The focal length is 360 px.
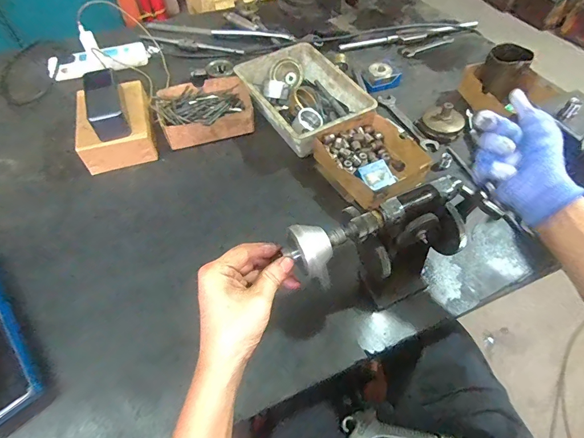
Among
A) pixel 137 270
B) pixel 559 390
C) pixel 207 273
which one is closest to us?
pixel 207 273

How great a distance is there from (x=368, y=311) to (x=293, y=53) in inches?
21.41

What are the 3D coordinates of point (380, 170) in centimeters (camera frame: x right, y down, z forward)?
(14.6, -8.0, 58.8)

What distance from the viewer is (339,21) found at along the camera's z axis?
3.074 ft

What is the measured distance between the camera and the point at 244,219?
56.8 cm

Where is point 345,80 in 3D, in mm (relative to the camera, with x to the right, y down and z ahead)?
(103, -266, 682)

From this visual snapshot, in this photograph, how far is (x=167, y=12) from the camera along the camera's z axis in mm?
2053

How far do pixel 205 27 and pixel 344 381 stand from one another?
913 millimetres

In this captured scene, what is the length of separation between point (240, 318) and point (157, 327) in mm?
239

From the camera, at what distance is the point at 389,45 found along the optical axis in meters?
0.880

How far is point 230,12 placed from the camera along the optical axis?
3.067 ft

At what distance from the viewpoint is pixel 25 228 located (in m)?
0.542

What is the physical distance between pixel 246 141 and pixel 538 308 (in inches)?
40.30

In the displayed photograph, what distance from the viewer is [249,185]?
0.614 metres

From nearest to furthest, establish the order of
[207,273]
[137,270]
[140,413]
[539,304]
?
[207,273]
[140,413]
[137,270]
[539,304]

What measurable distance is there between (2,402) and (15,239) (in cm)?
24.2

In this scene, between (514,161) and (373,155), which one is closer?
(514,161)

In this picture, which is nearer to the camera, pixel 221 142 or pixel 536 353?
pixel 221 142

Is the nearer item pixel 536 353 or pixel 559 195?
pixel 559 195

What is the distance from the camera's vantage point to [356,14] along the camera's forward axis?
3.054 ft

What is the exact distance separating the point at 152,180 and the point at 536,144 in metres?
0.566

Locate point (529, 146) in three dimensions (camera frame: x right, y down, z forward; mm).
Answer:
(253, -77, 380)

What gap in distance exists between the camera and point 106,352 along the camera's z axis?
441 millimetres
